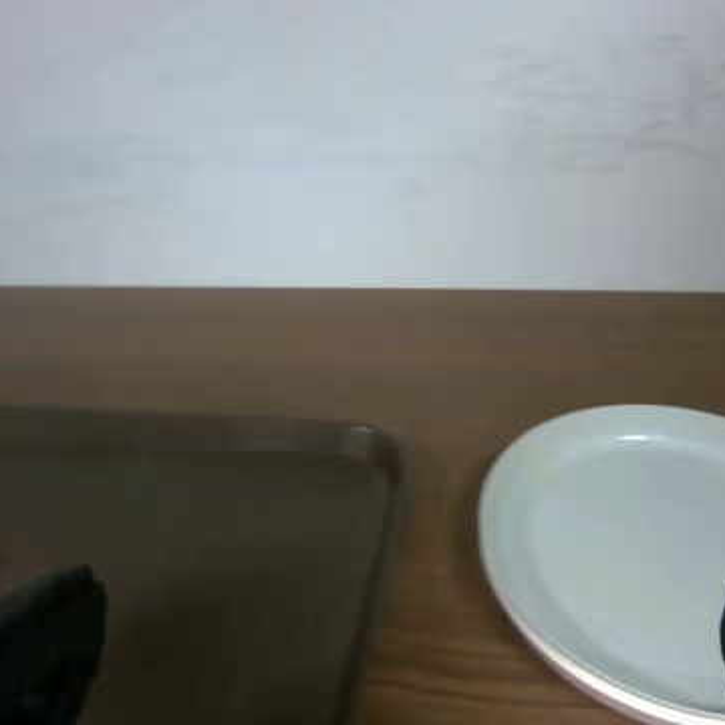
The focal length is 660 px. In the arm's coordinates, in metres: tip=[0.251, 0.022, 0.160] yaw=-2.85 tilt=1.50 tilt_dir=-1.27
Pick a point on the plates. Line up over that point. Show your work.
Plates: at (657, 554)
Spot straight below the gripper: below the picture
Gap right in the picture ≈ 0.111 m
Gap up in the picture ≈ 0.167 m
Picture right, in the arm's axes = (cos(yaw), sin(yaw)) = (cos(-2.85), sin(-2.85)) = (-0.958, -0.287)
Picture up, in the arm's axes = (-sin(yaw), cos(yaw)) = (0.287, -0.958)
Move = gap right * picture right + gap up * picture up = 0.111 * (-0.958, -0.287) + 0.167 * (0.287, -0.958) = (-0.058, -0.192) m
Goal = tip + move = (0.251, 0.022) + (-0.058, -0.192) = (0.193, -0.170) m
Length of the move = sqrt((-0.058)^2 + (-0.192)^2) = 0.201 m
Lined up before the move (within 0.02 m)? 0.201 >= 0.02, so no
